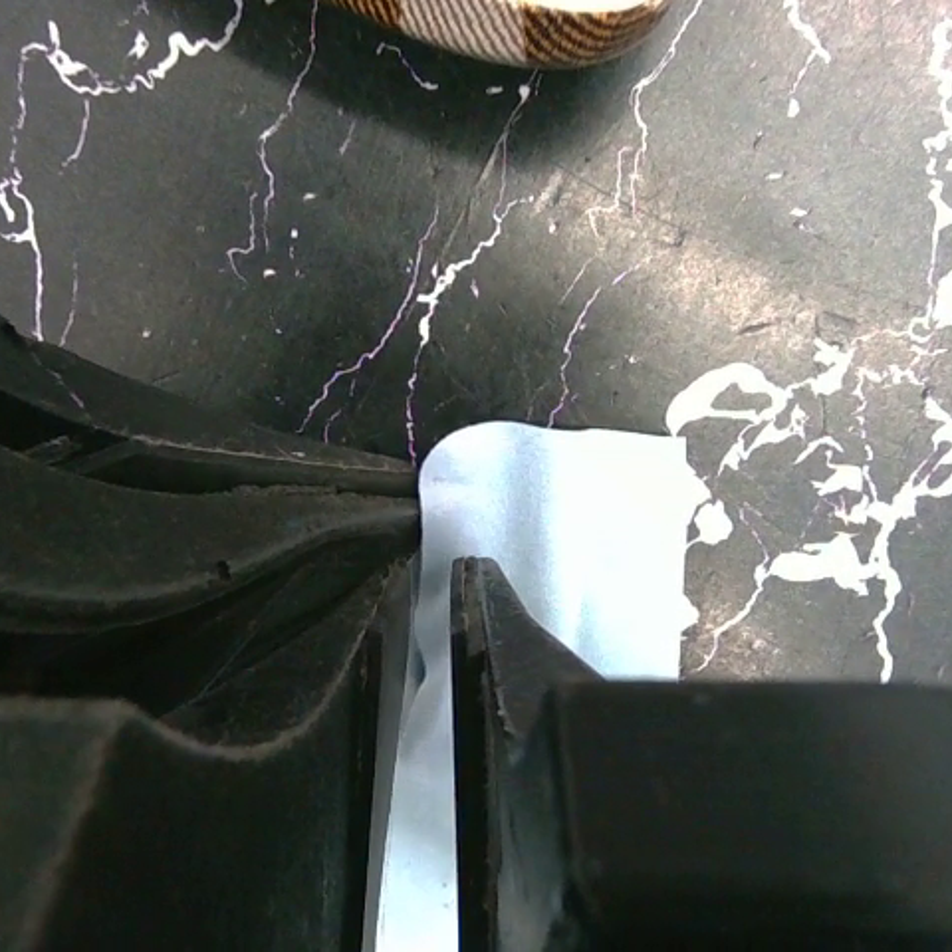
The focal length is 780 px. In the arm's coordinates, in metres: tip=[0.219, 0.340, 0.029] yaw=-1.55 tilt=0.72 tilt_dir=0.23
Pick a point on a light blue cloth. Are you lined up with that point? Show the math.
Light blue cloth: at (582, 514)
Where the gripper would land if lowered vertically: (437, 558)
Gap right in the image ≈ 0.028 m
Gap up in the image ≈ 0.010 m
Image right, in the arm's axes = (cos(yaw), sin(yaw)) = (cos(-1.55), sin(-1.55)) = (0.021, -1.000)
Image up, in the arm's axes = (-sin(yaw), cos(yaw)) = (1.000, 0.021)
Move = gap right * image right + gap up * image up = 0.028 * (0.021, -1.000) + 0.010 * (1.000, 0.021) = (0.011, -0.028) m
Target = tip + move = (0.219, 0.340) + (0.011, -0.028) = (0.230, 0.312) m
Distance to move = sqrt(0.011^2 + (-0.028)^2) = 0.030 m
Lined up (within 0.02 m)? 0.030 >= 0.02, so no
